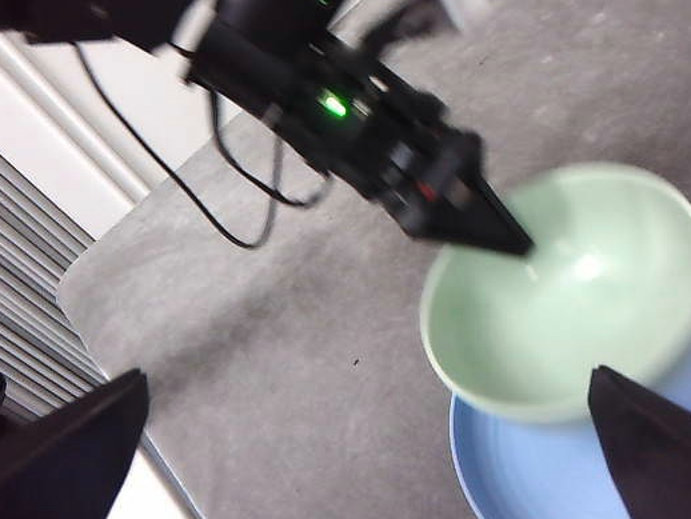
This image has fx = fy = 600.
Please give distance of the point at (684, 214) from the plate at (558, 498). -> around 16.5 cm
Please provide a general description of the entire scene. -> A black robotic arm with a green indicator light and loose cables reaches over a grey surface towards a pale green bowl. The bowl is tilted above a blue plate at the lower right, and dark gripper jaws are visible at the lower edges of the view. White and ridged metallic-looking surfaces lie beyond the grey surface on the left.
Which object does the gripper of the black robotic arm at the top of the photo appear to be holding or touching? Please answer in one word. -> Bowl
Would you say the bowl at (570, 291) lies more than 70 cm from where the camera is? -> no
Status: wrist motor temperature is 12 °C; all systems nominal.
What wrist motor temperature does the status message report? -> 12 °C
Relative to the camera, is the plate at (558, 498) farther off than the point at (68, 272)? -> no
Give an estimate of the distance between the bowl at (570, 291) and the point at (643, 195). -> around 6.4 cm
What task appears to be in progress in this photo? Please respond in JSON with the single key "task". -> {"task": "handling a green bowl above a blue plate, possibly to stack or unstack them"}
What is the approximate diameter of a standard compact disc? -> A standard compact disc is approximately 12 centimetres in diameter.
